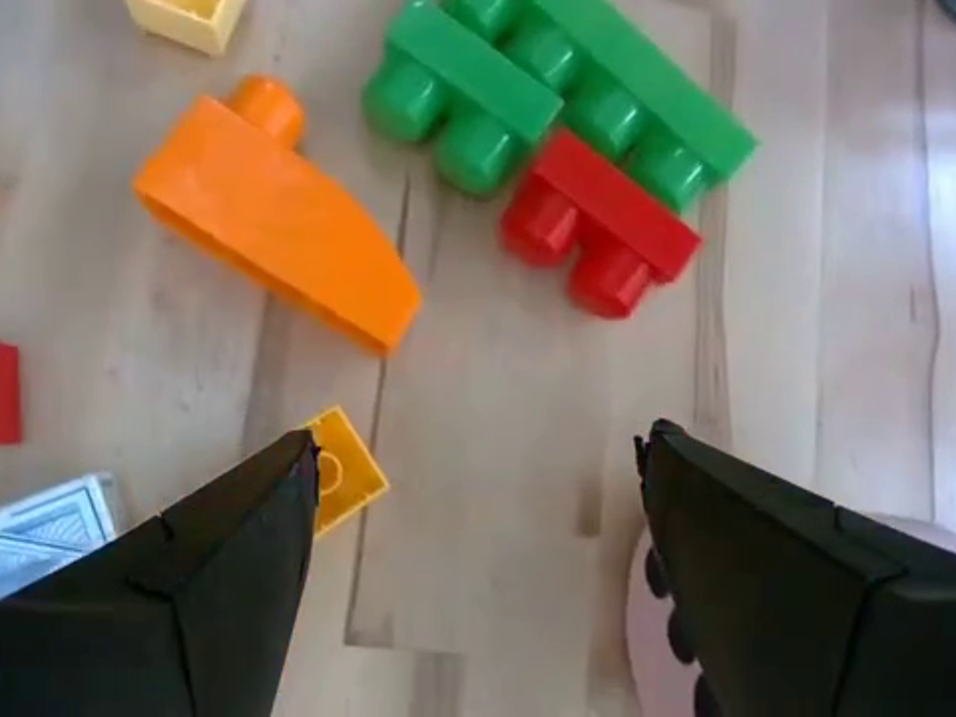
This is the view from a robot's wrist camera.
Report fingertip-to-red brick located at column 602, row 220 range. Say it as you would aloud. Fourteen centimetres.
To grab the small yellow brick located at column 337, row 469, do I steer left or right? Left.
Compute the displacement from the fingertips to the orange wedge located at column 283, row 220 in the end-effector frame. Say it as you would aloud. Left six centimetres, up two centimetres and forward eleven centimetres.
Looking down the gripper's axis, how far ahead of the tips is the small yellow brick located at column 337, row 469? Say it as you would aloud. Eight centimetres.
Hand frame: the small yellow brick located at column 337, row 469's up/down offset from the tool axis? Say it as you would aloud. Down five centimetres.
